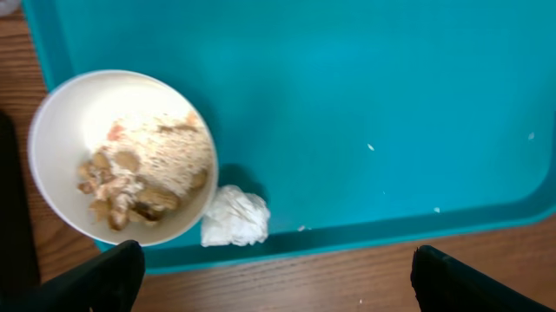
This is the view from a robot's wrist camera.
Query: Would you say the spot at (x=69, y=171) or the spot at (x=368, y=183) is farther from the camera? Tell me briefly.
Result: Probably the spot at (x=368, y=183).
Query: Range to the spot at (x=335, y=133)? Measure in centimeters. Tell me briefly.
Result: 23.3cm.
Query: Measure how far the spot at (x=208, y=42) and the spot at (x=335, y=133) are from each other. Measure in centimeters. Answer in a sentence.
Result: I'd say 12.2cm.
